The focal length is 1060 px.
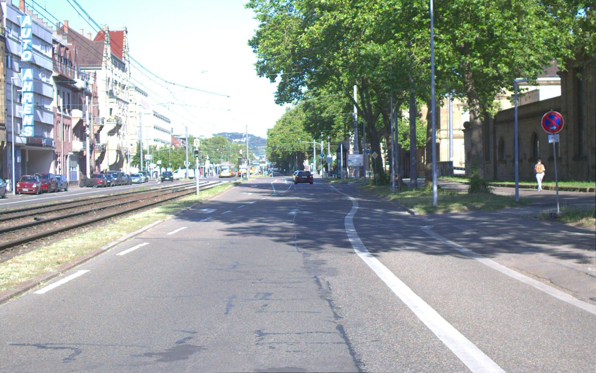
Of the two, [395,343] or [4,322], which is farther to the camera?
[4,322]

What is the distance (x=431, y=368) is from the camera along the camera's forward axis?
8318mm

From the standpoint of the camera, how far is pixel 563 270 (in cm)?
1658

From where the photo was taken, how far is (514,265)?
1795cm

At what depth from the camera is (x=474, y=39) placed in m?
46.1

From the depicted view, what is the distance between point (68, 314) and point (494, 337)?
4.38 metres

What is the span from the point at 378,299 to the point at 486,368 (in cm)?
436

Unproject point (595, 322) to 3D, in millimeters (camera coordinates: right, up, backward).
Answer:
(3167, -1467, -11242)

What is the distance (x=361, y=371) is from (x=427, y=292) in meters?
5.58

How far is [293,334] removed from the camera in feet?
32.8

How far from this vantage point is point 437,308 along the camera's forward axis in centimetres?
1203

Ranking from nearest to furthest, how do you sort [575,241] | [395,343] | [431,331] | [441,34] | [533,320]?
1. [395,343]
2. [431,331]
3. [533,320]
4. [575,241]
5. [441,34]

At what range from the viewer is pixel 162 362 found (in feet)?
28.0

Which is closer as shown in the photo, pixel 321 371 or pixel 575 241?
pixel 321 371

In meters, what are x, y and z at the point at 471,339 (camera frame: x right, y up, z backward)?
(1.61, -1.43, -9.75)

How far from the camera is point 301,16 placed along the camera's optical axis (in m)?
72.0

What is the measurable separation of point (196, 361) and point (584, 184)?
4627cm

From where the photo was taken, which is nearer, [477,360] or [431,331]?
[477,360]

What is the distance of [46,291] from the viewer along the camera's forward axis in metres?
13.1

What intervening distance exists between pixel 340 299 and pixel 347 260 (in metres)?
5.71

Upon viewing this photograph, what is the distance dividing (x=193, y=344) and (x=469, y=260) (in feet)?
33.0

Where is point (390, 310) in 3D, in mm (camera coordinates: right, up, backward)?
(1030, -1395, -11667)

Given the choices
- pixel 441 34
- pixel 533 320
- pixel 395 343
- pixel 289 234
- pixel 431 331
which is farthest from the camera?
pixel 441 34
